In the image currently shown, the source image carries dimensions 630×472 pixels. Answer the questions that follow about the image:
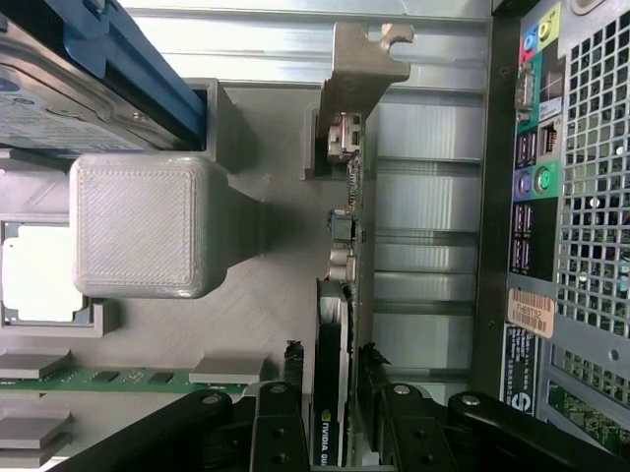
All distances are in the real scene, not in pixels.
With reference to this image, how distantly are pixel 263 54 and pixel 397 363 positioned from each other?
192mm

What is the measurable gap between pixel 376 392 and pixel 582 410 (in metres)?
0.128

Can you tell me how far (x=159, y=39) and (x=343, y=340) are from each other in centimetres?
19.5

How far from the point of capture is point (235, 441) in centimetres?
9.2

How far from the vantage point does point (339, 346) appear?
0.140m

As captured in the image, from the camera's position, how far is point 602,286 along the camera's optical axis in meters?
0.138

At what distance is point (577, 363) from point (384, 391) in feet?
0.429

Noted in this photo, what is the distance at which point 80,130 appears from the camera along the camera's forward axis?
0.479ft

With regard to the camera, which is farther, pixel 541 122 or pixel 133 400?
pixel 133 400

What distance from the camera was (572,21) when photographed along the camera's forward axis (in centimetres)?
16.0

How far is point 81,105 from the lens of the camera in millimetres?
116

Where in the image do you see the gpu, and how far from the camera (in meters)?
(334, 324), 0.141 meters

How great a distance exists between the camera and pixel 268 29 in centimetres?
21.7

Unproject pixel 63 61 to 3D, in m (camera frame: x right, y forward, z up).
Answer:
(-0.056, 0.086, 0.040)

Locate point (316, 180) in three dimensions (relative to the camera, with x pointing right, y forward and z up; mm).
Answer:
(1, 214, 33)

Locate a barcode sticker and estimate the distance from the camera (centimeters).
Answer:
[530, 312], 18.3 centimeters

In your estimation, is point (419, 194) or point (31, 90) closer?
point (31, 90)

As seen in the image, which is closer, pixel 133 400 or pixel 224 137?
pixel 224 137

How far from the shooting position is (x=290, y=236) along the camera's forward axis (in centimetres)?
21.6
